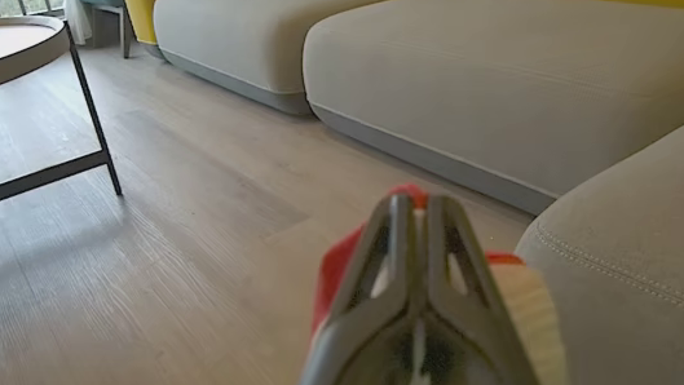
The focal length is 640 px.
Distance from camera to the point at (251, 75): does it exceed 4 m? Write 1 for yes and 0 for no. 0
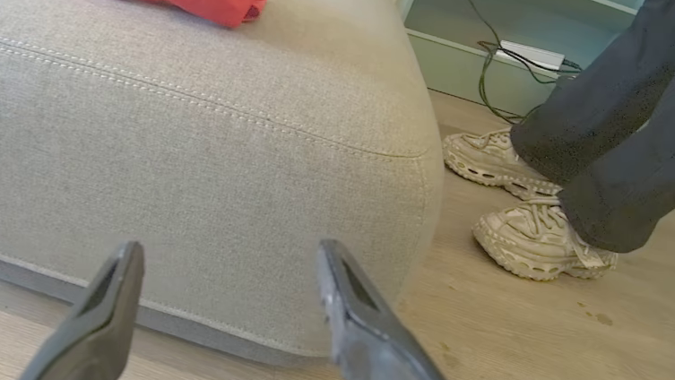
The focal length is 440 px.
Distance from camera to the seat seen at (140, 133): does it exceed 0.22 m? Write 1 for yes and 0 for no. 1
